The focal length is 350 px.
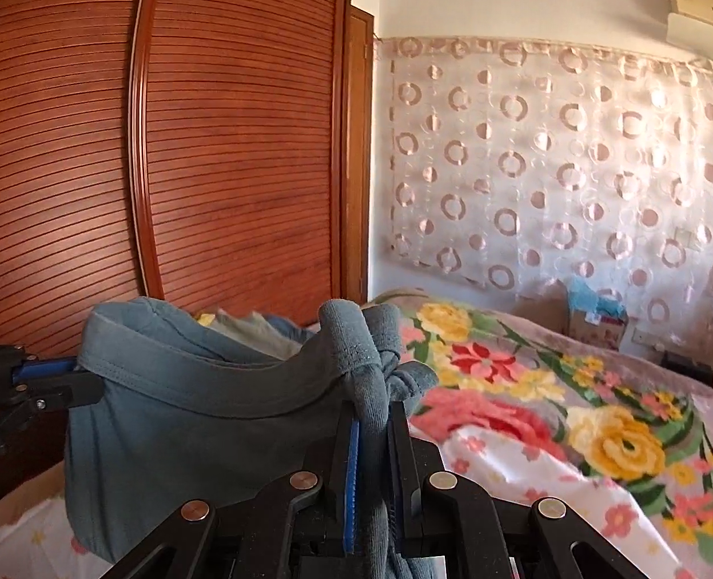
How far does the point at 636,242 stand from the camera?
1.342m

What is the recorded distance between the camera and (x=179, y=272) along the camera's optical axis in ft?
2.723

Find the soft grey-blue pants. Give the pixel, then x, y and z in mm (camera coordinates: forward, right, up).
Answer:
(184, 419), at (155, -88, -64)

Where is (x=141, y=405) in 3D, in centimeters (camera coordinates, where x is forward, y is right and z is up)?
(15.7, -11.6, -5.9)

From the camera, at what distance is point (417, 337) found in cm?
111.9

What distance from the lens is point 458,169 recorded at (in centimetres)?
184.8

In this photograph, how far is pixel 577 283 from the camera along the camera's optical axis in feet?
5.181

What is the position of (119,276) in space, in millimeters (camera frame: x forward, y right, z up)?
(718, -573, 45)

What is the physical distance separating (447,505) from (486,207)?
194.0cm

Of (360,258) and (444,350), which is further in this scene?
(360,258)

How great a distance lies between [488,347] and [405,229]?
1.231 meters

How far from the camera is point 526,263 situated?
174.5 centimetres

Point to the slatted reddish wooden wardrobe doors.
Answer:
[149,164]

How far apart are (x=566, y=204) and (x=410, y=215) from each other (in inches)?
36.98

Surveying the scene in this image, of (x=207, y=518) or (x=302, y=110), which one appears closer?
(x=207, y=518)

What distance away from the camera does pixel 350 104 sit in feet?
3.830

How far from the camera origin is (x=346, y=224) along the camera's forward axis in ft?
4.356

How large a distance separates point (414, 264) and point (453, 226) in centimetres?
36.6

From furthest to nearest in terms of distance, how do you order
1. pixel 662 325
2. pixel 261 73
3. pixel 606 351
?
pixel 662 325 > pixel 606 351 > pixel 261 73

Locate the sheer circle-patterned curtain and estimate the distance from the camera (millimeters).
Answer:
(573, 174), 1465 millimeters

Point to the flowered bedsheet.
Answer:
[573, 447]
